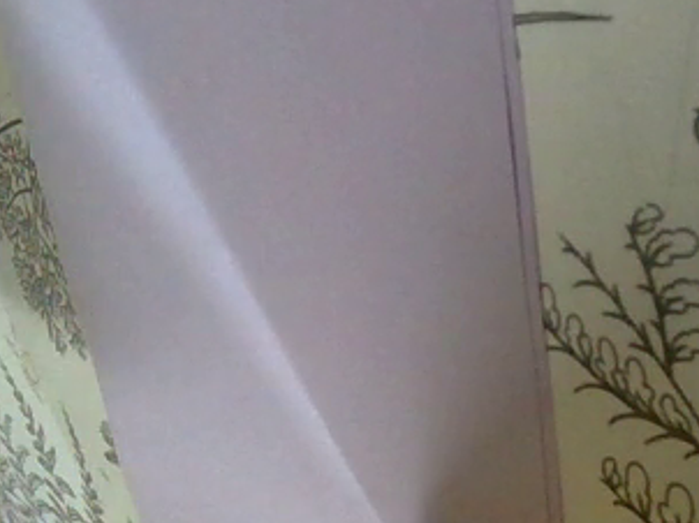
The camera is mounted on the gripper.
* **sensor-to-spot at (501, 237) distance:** 7.0 centimeters.
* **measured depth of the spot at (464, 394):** 8.0 centimeters.
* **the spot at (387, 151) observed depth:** 7.7 centimeters.
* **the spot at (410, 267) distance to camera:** 8.0 centimeters.
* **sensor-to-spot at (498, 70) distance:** 6.4 centimeters.
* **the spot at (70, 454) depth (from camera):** 19.3 centimeters.
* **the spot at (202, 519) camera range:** 14.3 centimeters.
